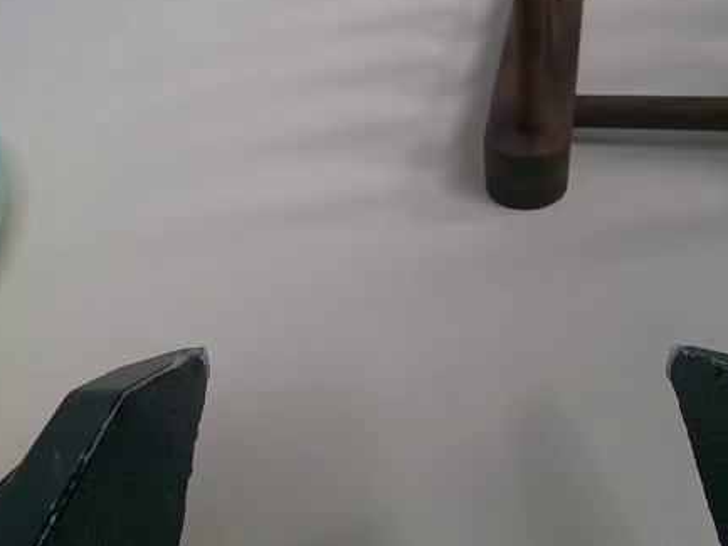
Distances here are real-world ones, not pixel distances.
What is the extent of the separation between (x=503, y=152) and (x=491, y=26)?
0.091 m

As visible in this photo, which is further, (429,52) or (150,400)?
(429,52)

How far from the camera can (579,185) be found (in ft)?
0.606

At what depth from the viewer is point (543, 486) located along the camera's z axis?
12.4 cm

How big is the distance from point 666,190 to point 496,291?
2.25 inches

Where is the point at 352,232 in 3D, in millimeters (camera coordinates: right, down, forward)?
(-3, -11, 187)

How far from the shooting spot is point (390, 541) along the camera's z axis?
12.1 centimetres

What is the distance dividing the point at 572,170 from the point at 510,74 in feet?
0.128

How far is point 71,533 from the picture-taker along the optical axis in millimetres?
60

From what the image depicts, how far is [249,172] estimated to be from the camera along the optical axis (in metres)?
0.213

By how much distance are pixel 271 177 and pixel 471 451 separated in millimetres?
113

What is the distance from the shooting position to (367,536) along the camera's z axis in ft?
0.399

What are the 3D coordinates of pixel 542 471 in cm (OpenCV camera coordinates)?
(3.5, 3.9, 12.6)

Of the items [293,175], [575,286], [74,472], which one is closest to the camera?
[74,472]

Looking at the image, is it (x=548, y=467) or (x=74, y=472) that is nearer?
(x=74, y=472)

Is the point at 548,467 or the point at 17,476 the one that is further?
the point at 548,467

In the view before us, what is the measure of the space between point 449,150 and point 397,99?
0.113ft

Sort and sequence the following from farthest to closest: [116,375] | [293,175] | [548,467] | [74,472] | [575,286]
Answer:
[293,175] > [575,286] > [548,467] > [116,375] > [74,472]

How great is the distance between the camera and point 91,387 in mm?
78

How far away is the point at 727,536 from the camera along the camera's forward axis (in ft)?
0.272

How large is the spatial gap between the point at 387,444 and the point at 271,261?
0.069 meters

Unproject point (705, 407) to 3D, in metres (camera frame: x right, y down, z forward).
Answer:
(0.048, 0.019, 0.090)

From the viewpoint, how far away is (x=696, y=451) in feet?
0.301
